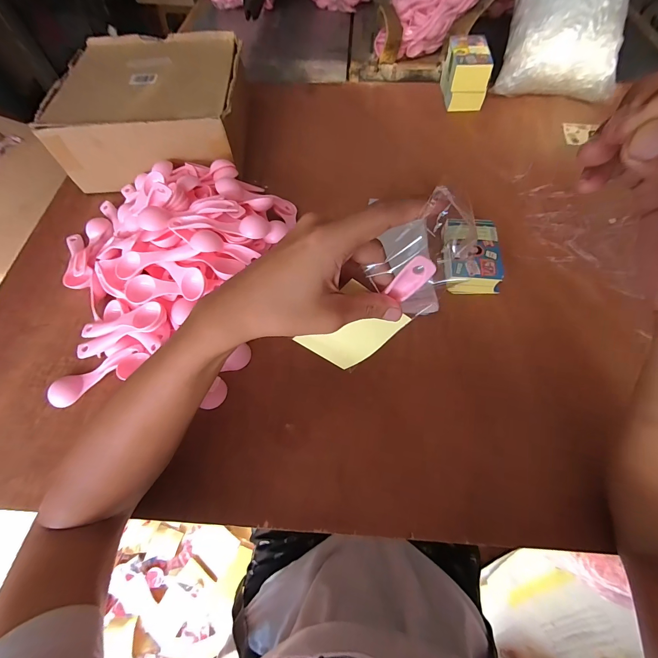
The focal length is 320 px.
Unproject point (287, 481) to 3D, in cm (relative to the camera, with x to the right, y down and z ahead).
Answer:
(-4.2, 15.3, 31.8)

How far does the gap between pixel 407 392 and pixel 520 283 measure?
0.703ft

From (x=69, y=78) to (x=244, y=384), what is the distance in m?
0.573

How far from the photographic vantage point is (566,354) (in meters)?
0.356

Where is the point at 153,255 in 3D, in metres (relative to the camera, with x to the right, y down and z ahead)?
(-0.206, -0.087, 0.371)

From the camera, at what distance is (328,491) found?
1.032 feet

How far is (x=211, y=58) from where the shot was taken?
20.76 inches

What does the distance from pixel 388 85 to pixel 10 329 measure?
77.5cm

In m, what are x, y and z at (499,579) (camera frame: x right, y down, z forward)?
(0.484, 0.712, 0.895)

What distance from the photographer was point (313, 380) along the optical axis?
1.178 feet

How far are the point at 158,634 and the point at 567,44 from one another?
4.412ft

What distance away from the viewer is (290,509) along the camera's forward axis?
0.307 m

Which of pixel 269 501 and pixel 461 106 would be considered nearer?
pixel 269 501

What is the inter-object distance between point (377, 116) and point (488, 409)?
1.923 ft

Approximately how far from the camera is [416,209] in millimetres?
185

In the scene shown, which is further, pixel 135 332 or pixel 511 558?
pixel 511 558

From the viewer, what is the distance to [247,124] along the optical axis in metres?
0.573

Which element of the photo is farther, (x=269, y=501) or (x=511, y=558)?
(x=511, y=558)

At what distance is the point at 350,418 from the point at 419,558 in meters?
0.272

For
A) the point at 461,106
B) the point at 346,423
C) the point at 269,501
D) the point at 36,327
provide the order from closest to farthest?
the point at 269,501 < the point at 346,423 < the point at 36,327 < the point at 461,106

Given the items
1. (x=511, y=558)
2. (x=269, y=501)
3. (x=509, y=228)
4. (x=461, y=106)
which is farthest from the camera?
(x=511, y=558)

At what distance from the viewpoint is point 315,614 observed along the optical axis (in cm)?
37.7

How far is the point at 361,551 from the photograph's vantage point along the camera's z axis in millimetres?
430
